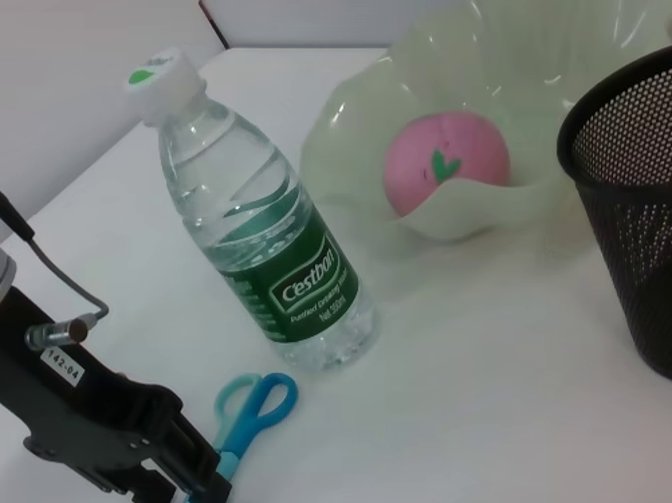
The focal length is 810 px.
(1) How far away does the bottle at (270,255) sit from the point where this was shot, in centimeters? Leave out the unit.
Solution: 37.1
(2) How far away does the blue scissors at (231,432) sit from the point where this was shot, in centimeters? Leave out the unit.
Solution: 42.4
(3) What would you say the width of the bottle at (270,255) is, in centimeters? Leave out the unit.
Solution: 5.5
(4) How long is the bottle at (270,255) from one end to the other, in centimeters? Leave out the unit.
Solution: 17.9
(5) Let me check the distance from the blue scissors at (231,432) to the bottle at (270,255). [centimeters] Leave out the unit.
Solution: 10.5
